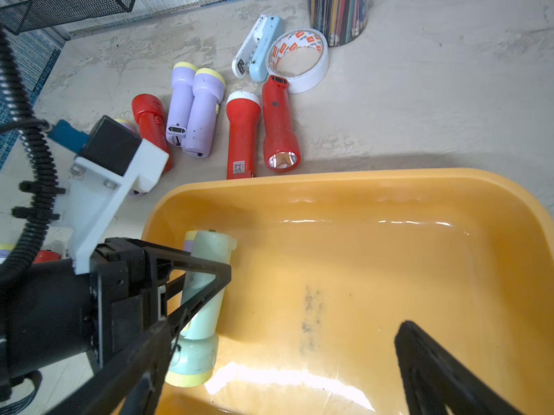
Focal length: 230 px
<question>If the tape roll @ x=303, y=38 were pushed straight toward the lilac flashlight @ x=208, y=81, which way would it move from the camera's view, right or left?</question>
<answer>left</answer>
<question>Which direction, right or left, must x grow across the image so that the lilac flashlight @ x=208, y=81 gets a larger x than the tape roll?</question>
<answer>left</answer>
